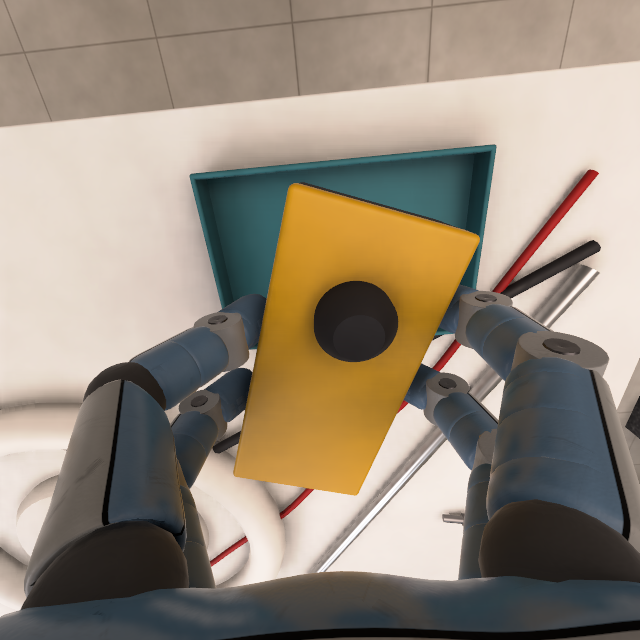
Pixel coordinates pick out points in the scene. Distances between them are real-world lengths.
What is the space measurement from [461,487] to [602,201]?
0.365m

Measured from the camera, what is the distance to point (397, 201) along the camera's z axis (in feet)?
0.814

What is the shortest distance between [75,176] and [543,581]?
0.336m

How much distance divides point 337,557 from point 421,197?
50.4 cm

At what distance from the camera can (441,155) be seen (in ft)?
0.699

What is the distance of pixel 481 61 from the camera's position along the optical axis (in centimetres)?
79.5

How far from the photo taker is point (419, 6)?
747mm

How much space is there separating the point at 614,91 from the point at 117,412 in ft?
1.163

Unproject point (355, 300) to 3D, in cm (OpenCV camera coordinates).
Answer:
(1.1, -0.6, 9.1)

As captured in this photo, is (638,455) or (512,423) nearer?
(512,423)

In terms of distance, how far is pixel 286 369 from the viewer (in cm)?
11.4

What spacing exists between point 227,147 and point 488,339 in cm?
23.5

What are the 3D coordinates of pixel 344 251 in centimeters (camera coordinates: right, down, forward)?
(0.8, -2.2, 9.5)

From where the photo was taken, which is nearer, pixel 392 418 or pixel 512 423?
pixel 512 423

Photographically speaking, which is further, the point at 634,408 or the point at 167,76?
the point at 634,408

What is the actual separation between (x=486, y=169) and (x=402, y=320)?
18.3 cm

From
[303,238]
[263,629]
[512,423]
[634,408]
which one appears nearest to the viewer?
[263,629]

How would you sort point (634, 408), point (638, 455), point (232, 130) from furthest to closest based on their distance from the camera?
point (638, 455), point (634, 408), point (232, 130)

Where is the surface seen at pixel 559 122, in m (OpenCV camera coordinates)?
(0.182, -0.150, 0.228)

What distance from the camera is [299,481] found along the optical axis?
0.142 m

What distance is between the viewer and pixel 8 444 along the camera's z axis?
31.7 cm

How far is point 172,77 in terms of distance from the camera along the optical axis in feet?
2.640

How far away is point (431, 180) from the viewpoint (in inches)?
9.51
